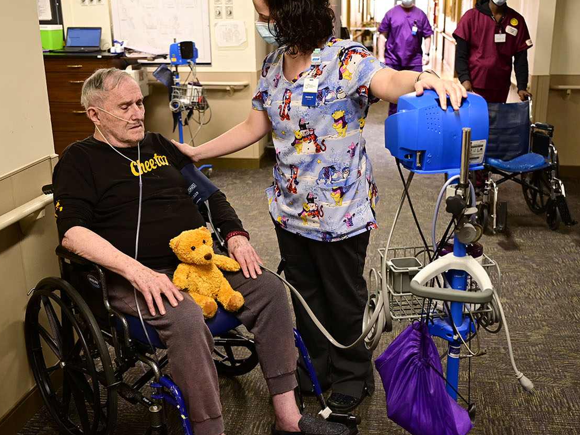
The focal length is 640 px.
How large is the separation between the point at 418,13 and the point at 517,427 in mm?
5113

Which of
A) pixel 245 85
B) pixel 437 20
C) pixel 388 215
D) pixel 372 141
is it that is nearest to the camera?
pixel 388 215

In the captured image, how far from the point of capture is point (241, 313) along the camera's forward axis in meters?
1.90

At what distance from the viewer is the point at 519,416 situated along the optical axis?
6.90 ft

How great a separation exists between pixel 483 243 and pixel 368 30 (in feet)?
27.5

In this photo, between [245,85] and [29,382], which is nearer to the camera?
[29,382]

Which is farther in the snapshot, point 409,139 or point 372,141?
point 372,141

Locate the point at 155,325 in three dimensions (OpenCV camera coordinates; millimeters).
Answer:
(-359, 291, 1744)

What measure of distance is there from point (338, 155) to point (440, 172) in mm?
489

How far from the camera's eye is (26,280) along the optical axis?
7.14ft

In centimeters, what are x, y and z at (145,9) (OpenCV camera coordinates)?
(-116, -168, 528)

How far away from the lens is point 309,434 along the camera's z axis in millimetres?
1880

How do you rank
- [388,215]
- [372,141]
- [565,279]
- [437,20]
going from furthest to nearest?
[437,20]
[372,141]
[388,215]
[565,279]

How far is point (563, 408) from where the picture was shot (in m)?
2.13

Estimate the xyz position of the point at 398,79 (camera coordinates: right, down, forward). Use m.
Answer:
(0.28, -0.36, 1.66)

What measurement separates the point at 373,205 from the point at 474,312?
645 mm

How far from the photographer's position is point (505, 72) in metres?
4.41

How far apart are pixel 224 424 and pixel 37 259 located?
855mm

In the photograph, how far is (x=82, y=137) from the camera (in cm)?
509

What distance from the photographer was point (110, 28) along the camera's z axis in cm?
540

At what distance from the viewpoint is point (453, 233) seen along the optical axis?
1.43 meters

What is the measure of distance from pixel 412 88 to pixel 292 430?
3.46 ft
